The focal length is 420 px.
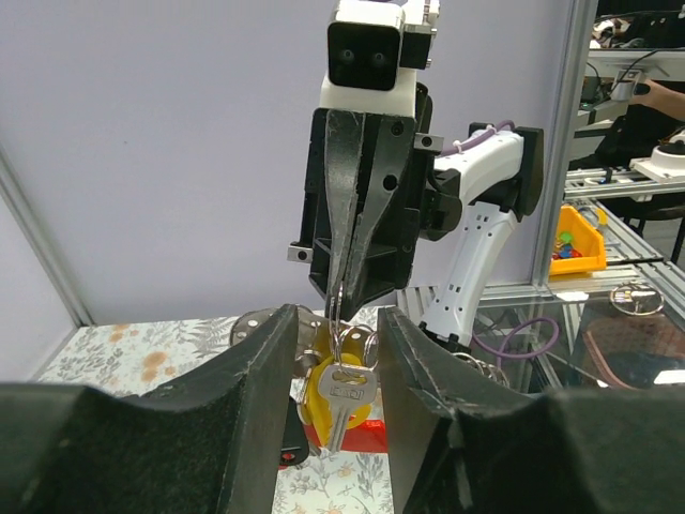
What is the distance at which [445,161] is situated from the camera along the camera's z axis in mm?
438

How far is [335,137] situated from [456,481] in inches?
7.88

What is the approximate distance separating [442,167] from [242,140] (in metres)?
0.456

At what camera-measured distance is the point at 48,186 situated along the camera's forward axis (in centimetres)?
80.8

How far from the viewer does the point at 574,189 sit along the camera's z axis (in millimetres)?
1225

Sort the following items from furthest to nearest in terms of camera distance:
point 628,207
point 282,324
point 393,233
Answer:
1. point 628,207
2. point 393,233
3. point 282,324

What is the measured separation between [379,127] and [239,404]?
190 mm

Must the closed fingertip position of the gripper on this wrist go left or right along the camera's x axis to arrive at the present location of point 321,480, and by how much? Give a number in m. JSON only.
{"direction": "left", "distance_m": 0.028}

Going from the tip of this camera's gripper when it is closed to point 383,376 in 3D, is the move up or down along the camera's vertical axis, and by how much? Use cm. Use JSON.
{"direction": "down", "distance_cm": 1.8}

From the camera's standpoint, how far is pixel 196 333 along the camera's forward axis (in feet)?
2.845

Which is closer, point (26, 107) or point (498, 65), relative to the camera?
point (498, 65)

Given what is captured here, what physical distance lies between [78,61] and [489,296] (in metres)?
0.872

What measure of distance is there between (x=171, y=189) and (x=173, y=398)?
0.821 metres

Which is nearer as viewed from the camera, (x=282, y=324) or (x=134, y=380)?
(x=282, y=324)

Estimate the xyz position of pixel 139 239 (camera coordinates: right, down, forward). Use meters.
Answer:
(-0.430, -0.048, 0.866)

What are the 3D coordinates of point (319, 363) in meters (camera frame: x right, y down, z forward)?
(-0.010, 0.042, 0.171)

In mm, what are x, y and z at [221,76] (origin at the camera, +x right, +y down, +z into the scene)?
(-209, -314, 699)

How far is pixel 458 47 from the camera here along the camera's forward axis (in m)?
0.668

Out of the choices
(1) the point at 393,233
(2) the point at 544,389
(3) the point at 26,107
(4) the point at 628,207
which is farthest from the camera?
(4) the point at 628,207

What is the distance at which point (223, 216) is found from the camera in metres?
0.836

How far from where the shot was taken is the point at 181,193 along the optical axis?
81.1 centimetres

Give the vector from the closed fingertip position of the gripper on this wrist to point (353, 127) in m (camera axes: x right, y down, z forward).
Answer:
(0.009, -0.093, 0.081)

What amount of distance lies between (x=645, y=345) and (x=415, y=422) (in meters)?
0.824

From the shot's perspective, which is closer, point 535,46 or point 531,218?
point 535,46

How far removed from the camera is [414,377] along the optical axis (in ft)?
0.275

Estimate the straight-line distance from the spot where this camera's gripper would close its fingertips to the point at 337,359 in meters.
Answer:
0.029

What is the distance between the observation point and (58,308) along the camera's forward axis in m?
0.913
